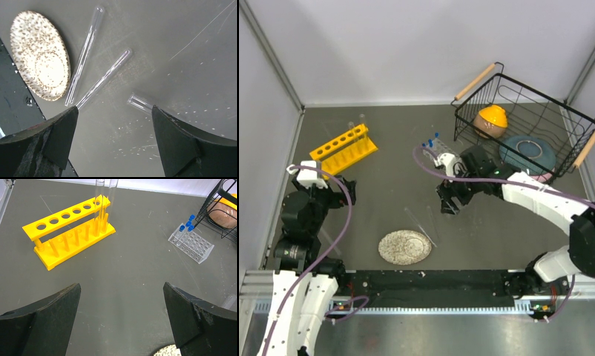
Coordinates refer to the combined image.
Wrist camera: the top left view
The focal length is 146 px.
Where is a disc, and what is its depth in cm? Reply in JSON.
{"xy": [40, 62], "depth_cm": 27.2}
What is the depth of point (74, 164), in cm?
29.6
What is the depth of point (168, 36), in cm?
21.6
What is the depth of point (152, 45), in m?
0.224
